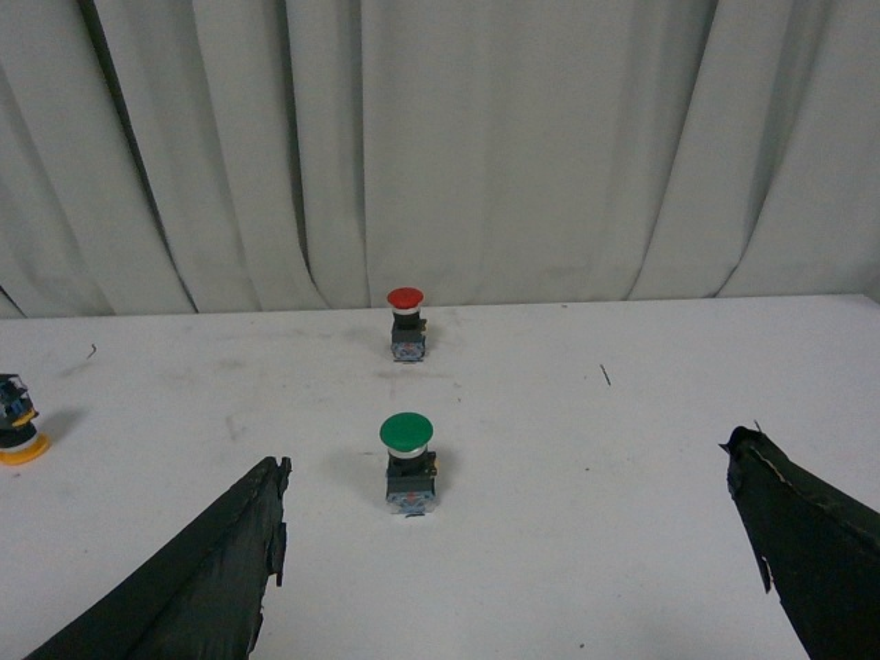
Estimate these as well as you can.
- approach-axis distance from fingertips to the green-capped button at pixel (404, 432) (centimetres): 22.7
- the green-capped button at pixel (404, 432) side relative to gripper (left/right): left
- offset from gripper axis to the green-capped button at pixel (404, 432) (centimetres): left by 3.4, then down by 18.4
